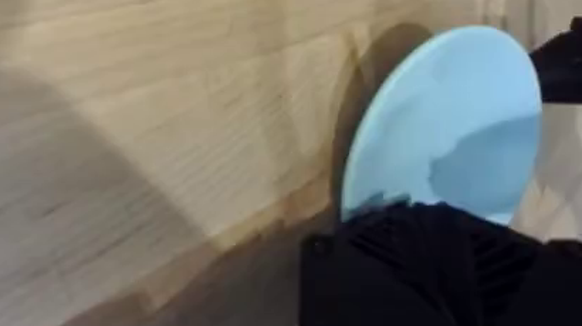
**Question:** Taking depth into account, what's the distance between point (119,243) and point (60,143)? Answer in meters. A rough figure will do.
**Answer:** About 0.03 meters

**Question:** Taking depth into account, what's the distance between point (263,131) and point (415,238)? Answer in meters. A rough figure will do.
**Answer:** About 0.06 meters

**Question:** Taking depth into account, what's the distance between point (50,13) and point (121,210)? Answer in meters. A rough figure will do.
**Answer:** About 0.05 meters

**Question:** distance from camera to point (50,13)? Answer in meters. A rough figure will do.
**Answer:** About 0.10 meters

**Question:** In this picture, how far from the camera is point (119,243)? Answer in meters. A rough figure will do.
**Answer:** About 0.12 meters

